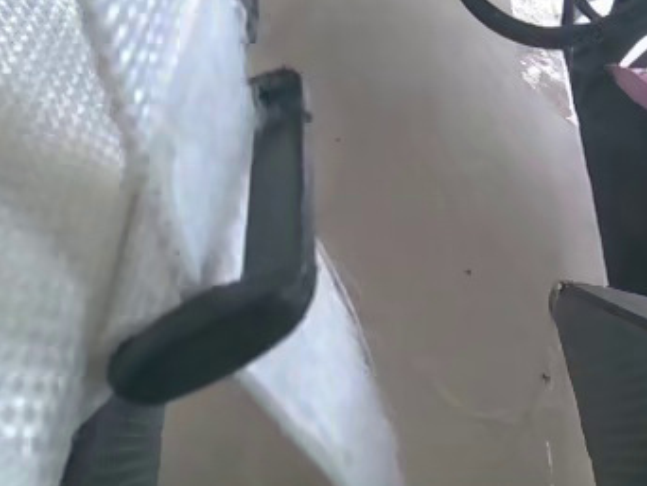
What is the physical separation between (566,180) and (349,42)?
9.5 cm

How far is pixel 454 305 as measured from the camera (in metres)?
0.200

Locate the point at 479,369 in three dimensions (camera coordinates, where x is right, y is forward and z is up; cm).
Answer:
(4.0, 18.9, -3.2)

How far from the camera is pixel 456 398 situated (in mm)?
178

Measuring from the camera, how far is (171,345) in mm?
57

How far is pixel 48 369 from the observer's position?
0.056 m

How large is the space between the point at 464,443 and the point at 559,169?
0.470 ft

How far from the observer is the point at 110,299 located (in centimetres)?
6.0

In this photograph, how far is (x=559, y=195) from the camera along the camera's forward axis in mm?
267

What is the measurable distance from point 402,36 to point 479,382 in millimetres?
143

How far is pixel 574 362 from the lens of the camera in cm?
9.9

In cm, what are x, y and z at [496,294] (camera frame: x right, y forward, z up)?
(4.9, 21.3, -1.5)

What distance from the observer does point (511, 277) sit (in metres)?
0.222

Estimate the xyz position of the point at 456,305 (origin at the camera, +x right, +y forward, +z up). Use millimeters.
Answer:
(36, 200, -17)

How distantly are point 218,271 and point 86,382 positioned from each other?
0.014m

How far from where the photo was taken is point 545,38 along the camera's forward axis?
0.217 metres

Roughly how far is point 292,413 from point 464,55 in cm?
24.8

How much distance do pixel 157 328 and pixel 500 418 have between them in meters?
0.140

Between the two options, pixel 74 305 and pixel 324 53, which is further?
pixel 324 53

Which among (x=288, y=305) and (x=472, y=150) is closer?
(x=288, y=305)
